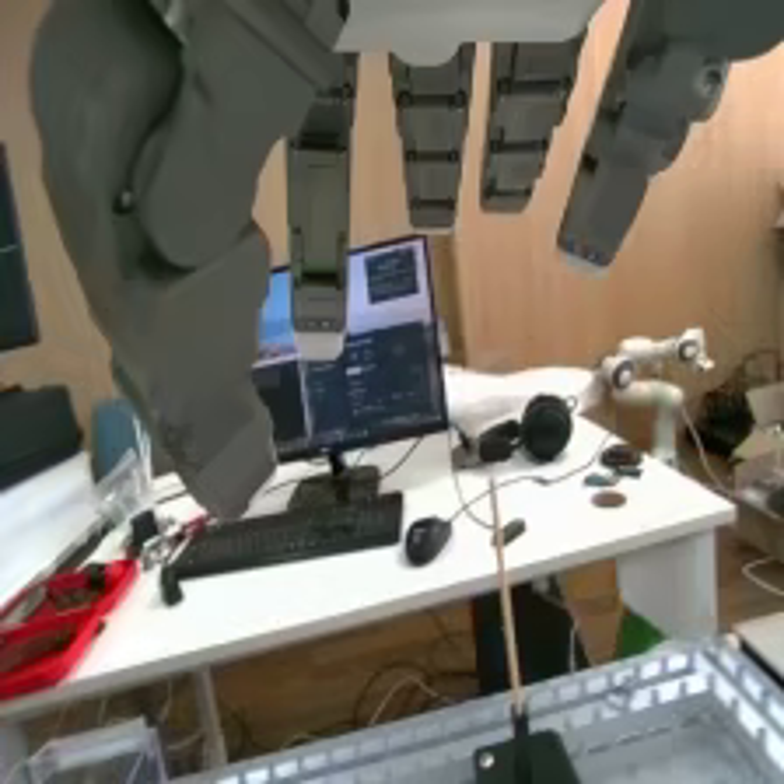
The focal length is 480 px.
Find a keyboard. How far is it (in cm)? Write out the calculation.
Location: (320, 533)
Edge pixels: (185, 554), (399, 518)
Size in the image = √((399 − 185)² + (554 − 518)²) = 217 px
Physical size ≈ 42.4 cm
Depth = focal length × physical size / size in the image = 480 × 42.4 / 217 = 93.8 cm
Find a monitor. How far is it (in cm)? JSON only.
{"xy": [386, 386], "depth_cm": 103.9}
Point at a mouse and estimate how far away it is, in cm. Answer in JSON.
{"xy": [425, 540], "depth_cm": 77.0}
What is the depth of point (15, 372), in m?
2.692
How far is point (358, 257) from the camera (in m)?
1.044
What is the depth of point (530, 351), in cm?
260.0
